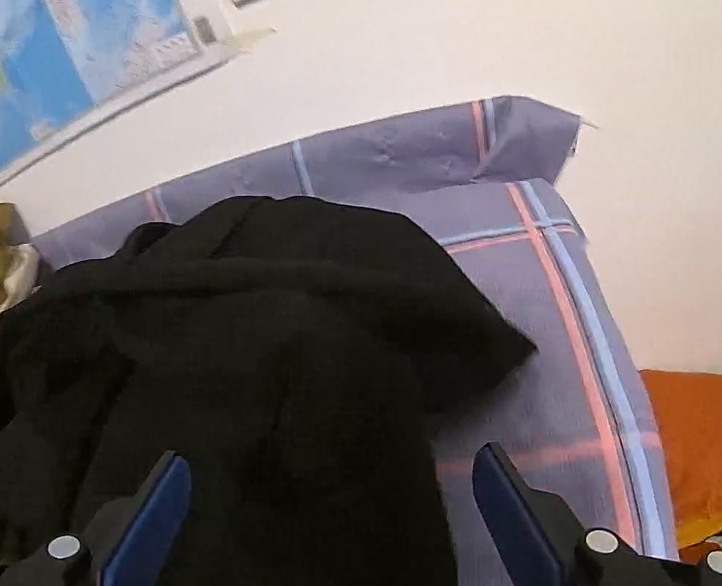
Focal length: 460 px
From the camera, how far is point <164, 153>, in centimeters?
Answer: 40.9 cm.
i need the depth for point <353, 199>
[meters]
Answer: It's roughly 0.397 m from the lens.
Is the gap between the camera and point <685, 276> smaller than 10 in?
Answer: No
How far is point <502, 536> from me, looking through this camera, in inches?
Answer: Around 3.4 in.
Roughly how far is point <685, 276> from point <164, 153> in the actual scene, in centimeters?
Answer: ~57.4 cm
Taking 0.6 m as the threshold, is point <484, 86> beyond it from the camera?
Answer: No
